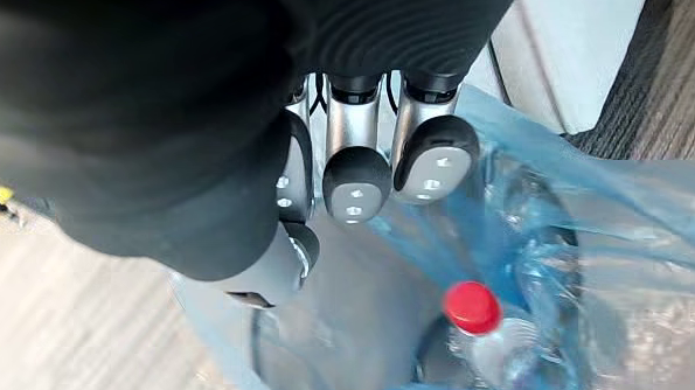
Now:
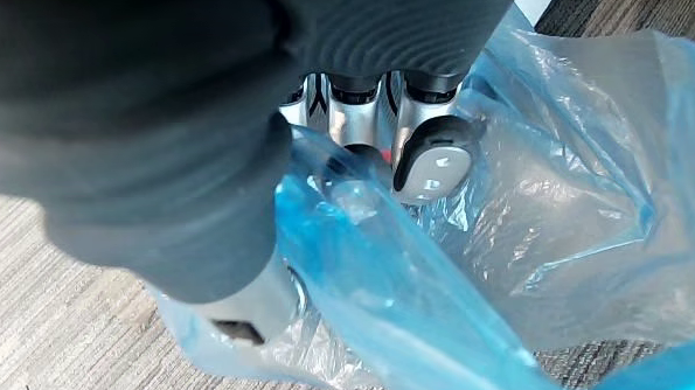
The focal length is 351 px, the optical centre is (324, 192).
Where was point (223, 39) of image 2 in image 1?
on the gripper
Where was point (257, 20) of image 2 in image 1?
on the gripper
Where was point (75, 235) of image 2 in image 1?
on the gripper
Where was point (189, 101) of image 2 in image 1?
on the gripper
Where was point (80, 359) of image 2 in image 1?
out of view
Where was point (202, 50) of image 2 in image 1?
on the gripper
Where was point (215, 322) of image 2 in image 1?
on the gripper
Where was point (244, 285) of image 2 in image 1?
on the gripper
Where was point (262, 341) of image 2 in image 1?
on the gripper
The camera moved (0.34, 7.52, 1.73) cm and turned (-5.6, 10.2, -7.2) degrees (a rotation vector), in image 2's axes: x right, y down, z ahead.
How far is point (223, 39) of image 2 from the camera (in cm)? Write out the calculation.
Same point in image 1: it moves with the camera, so can't triangulate
Estimated depth ≈ 5.1 cm
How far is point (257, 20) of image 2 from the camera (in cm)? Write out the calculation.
Same point in image 1: it moves with the camera, so can't triangulate
Estimated depth ≈ 5.3 cm
